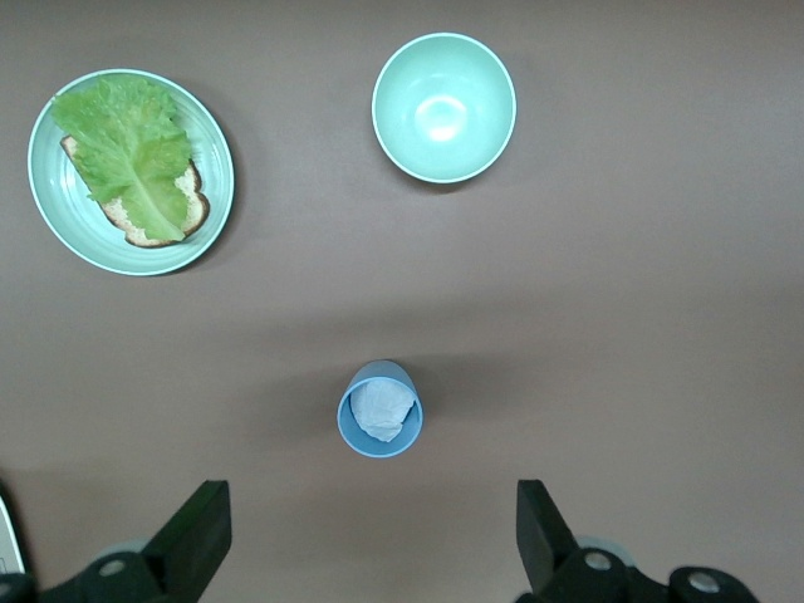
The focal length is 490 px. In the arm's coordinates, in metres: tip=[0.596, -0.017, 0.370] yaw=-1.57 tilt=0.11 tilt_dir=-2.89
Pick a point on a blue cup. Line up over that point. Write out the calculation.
Blue cup: pixel (381, 369)
Spot straight below the gripper: (387, 299)
Gap right in the picture ≈ -0.007 m
Gap up in the picture ≈ -0.066 m
Picture right, in the arm's axes = (cos(yaw), sin(yaw)) = (cos(-1.57), sin(-1.57)) = (0.001, -1.000)
Picture up, in the arm's axes = (-sin(yaw), cos(yaw)) = (1.000, 0.001)
Move = gap right · picture right + gap up · picture up = -0.007 · (0.001, -1.000) + (-0.066) · (1.000, 0.001) = (-0.066, 0.007) m
New position = tip + move = (0.596, -0.017) + (-0.066, 0.007) = (0.530, -0.010) m
Length of the move = √((-0.066)² + 0.007²) = 0.066 m
Already lined up (within 0.02 m)? 0.066 ≥ 0.02, so no
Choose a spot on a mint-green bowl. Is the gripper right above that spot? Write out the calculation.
Mint-green bowl: pixel (445, 99)
Spot straight below the gripper: (387, 299)
Gap right in the picture ≈ 0.064 m
Gap up in the picture ≈ 0.203 m
Picture right, in the arm's axes = (cos(yaw), sin(yaw)) = (cos(-1.57), sin(-1.57)) = (0.001, -1.000)
Picture up, in the arm's axes = (-sin(yaw), cos(yaw)) = (1.000, 0.001)
Move = gap right · picture right + gap up · picture up = 0.064 · (0.001, -1.000) + 0.203 · (1.000, 0.001) = (0.203, -0.064) m
New position = tip + move = (0.596, -0.017) + (0.203, -0.064) = (0.799, -0.081) m
Length of the move = √(0.203² + (-0.064)²) = 0.213 m
Lined up (within 0.02 m)? 0.213 ≥ 0.02, so no
